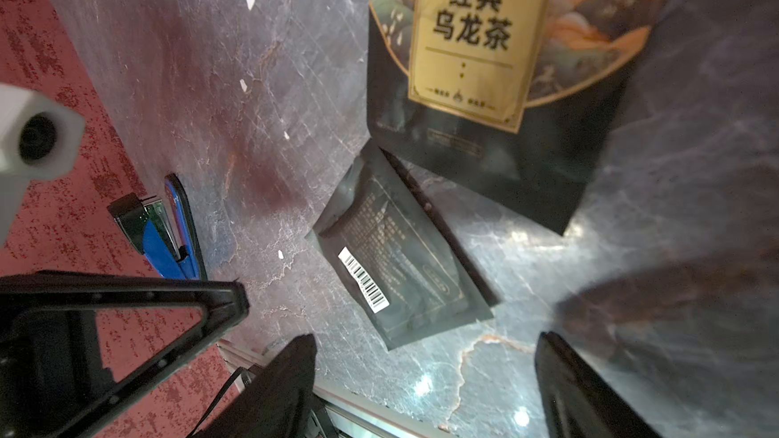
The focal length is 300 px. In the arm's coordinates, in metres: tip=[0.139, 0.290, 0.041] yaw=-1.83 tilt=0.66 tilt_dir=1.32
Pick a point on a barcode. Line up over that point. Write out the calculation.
Barcode: at (375, 298)
Going straight down, the gripper lands at: (469, 294)
Gap right in the picture ≈ -0.054 m
Gap up in the picture ≈ -0.036 m
Picture right, in the arm's axes = (cos(yaw), sin(yaw)) = (cos(-1.83), sin(-1.83)) = (-0.256, -0.967)
Picture up, in the arm's axes = (-sin(yaw), cos(yaw)) = (0.967, -0.256)
Move = gap right · picture right + gap up · picture up = -0.054 · (-0.256, -0.967) + (-0.036) · (0.967, -0.256) = (-0.021, 0.061) m
Target = tip + move = (0.139, 0.290) + (-0.021, 0.061) = (0.118, 0.351) m
Length of the move = √((-0.021)² + 0.061²) = 0.065 m
Lined up to begin with (within 0.02 m)? 0.065 ≥ 0.02, so no
